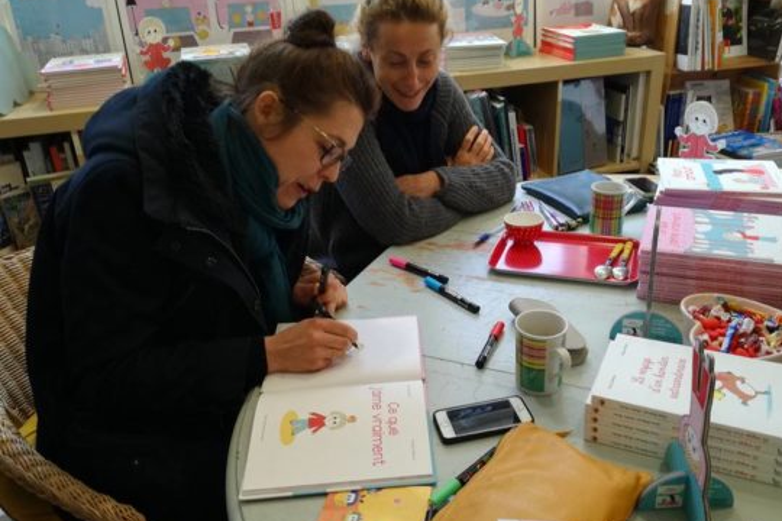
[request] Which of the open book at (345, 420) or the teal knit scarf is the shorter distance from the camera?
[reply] the open book
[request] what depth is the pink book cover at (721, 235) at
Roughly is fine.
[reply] about 5 feet
